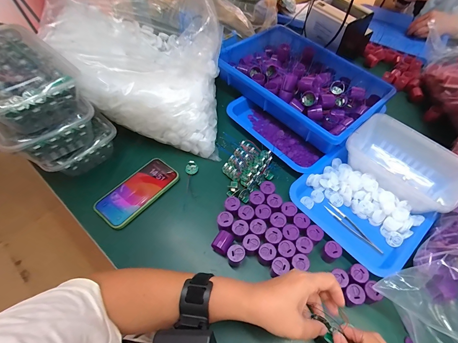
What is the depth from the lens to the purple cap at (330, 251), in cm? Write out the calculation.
Opposite edges: (330, 240), (330, 263)
Physical size parallel to the image plane ≈ 3.8 cm
Size in pixels = 263 - 240 = 23 px
Focal length ≈ 250 px
Distance = focal length · physical size / size in pixels = 250 · 3.8 / 23 = 41.3 cm
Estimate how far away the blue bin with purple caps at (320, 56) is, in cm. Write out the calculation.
Opposite edges: (240, 40), (361, 125)
Physical size parallel to the image plane ≈ 35.4 cm
Size in pixels = √((361 - 240)² + (125 - 40)²) = 148 px
Distance = focal length · physical size / size in pixels = 250 · 35.4 / 148 = 59.8 cm
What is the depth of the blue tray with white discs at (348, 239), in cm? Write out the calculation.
Opposite edges: (302, 174), (413, 252)
Physical size parallel to the image plane ≈ 25.5 cm
Size in pixels = √((413 - 302)² + (252 - 174)²) = 136 px
Distance = focal length · physical size / size in pixels = 250 · 25.5 / 136 = 46.9 cm
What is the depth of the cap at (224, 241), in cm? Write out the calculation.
Opposite edges: (229, 232), (216, 252)
Physical size parallel to the image plane ≈ 4.0 cm
Size in pixels = √((229 - 216)² + (252 - 232)²) = 24 px
Distance = focal length · physical size / size in pixels = 250 · 4.0 / 24 = 41.7 cm
